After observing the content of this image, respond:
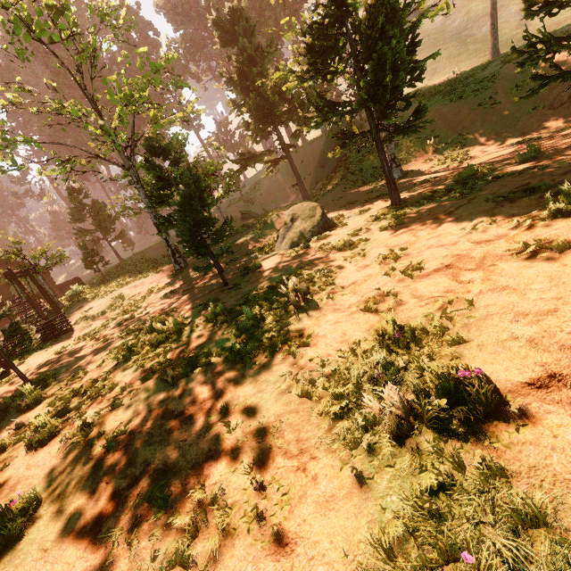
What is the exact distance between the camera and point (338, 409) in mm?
3314

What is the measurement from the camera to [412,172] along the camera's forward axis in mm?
15898

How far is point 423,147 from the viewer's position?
17.5 metres

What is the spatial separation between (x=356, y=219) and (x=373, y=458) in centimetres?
1049

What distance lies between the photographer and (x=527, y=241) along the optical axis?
504cm

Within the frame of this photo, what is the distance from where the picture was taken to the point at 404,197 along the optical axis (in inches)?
461

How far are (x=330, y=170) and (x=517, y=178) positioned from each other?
17.7 m

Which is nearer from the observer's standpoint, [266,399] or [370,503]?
[370,503]

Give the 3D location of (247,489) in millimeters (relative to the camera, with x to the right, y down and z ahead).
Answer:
(-399, 2145, 3004)

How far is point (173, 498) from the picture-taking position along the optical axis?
328cm

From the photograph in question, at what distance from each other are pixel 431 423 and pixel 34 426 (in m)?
7.72

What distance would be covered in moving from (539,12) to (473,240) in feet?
22.5

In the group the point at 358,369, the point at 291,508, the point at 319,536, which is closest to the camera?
the point at 319,536

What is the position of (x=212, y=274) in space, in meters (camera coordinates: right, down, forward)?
(-3.53, -0.54, 13.84)

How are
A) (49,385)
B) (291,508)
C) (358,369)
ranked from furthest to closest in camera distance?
(49,385)
(358,369)
(291,508)

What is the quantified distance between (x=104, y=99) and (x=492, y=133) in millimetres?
50193

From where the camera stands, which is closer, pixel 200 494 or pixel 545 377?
pixel 545 377

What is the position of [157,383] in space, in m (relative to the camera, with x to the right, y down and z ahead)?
(-2.65, 2.02, 5.91)

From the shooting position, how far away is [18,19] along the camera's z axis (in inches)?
418

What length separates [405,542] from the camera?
211cm

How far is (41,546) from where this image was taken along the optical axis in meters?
3.37

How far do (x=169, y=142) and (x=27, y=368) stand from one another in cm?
1044
